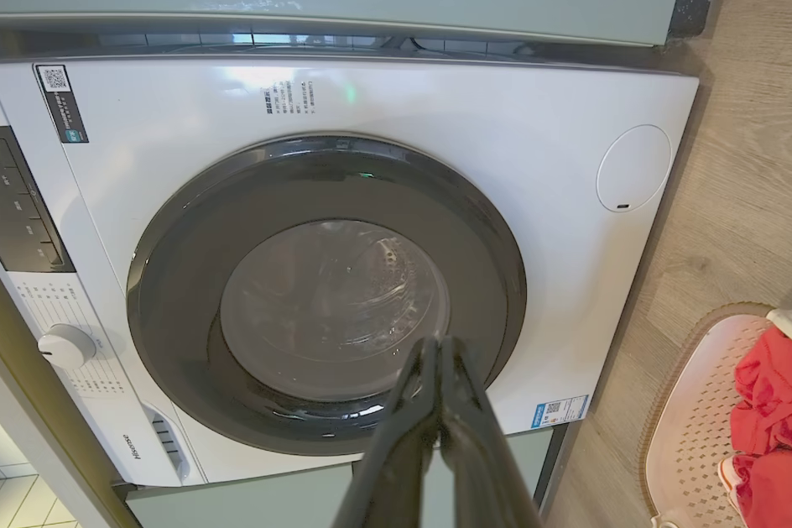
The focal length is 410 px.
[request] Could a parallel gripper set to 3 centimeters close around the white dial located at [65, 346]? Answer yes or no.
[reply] no
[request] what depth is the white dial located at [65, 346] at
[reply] around 48.3 centimeters
